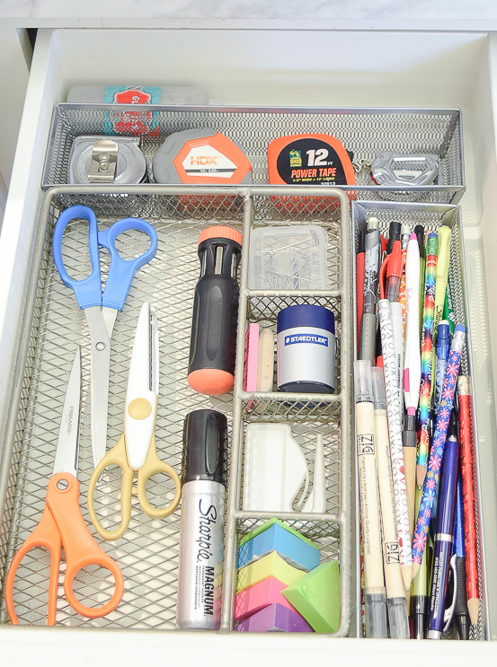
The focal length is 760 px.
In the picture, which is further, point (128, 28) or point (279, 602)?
point (128, 28)

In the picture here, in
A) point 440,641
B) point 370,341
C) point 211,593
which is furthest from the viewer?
point 370,341

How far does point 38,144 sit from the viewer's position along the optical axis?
27.5 inches

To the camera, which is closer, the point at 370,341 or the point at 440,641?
the point at 440,641

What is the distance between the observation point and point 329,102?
80 cm

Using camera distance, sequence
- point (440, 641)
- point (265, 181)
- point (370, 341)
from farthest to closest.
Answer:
1. point (265, 181)
2. point (370, 341)
3. point (440, 641)

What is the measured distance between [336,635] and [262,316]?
302mm

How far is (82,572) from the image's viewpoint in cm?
59

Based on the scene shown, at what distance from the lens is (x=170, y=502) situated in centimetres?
62

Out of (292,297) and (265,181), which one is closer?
(292,297)

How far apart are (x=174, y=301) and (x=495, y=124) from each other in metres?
0.33

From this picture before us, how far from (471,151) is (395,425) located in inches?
12.3

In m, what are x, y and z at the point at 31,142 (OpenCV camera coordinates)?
(-0.19, -0.17, 0.68)

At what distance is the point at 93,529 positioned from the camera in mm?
601

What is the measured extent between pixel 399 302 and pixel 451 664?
33 cm

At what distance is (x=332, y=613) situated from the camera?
0.53m

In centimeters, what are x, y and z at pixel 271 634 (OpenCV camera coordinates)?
(1, 19, 47)

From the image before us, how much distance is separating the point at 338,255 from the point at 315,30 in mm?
207

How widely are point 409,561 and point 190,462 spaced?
177 mm

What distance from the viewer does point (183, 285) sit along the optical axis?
0.72m

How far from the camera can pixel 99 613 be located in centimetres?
55

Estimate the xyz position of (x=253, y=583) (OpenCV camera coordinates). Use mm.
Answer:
(4, 181, 546)

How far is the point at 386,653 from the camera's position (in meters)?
0.44
